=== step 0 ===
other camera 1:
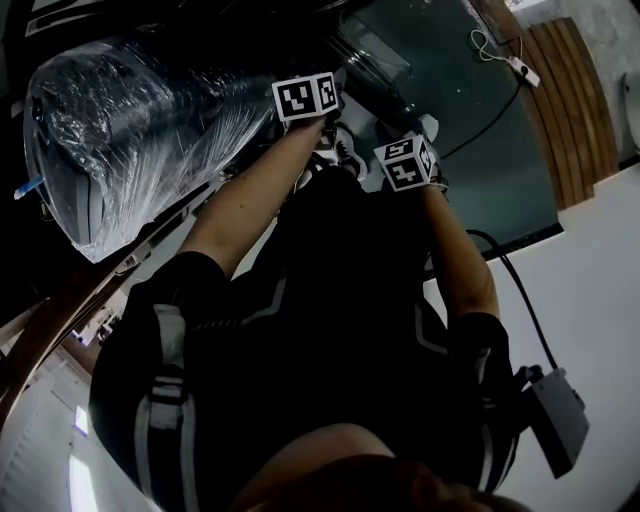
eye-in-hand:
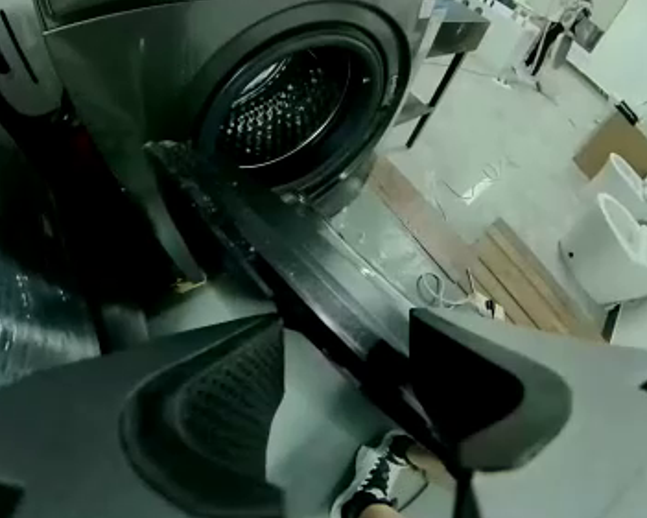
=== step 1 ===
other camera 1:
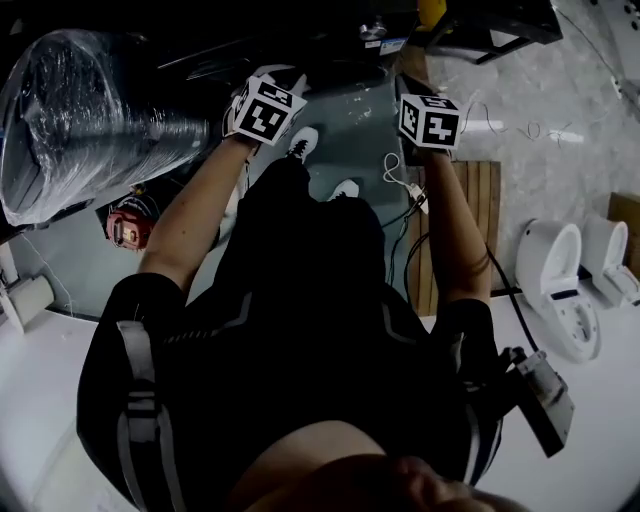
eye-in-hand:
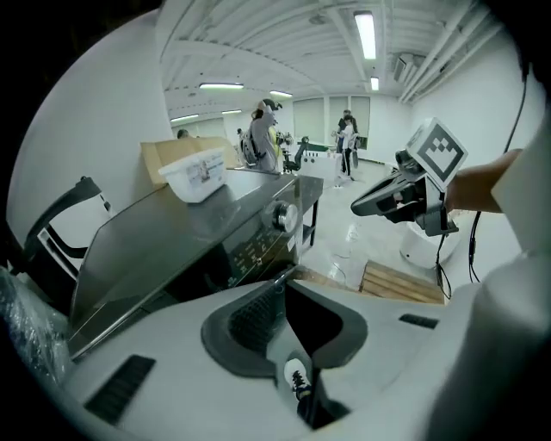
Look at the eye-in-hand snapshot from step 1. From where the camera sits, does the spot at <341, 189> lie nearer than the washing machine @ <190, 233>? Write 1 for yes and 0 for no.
0

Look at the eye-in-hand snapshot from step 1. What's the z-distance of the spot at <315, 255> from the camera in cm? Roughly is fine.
143

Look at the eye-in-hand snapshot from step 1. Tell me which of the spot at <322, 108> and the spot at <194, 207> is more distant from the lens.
spot at <322, 108>

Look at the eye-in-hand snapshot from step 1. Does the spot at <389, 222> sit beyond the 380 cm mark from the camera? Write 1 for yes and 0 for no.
0

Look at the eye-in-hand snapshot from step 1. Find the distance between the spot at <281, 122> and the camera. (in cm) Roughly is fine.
474

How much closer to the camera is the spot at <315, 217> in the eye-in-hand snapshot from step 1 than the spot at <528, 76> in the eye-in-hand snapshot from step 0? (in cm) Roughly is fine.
112

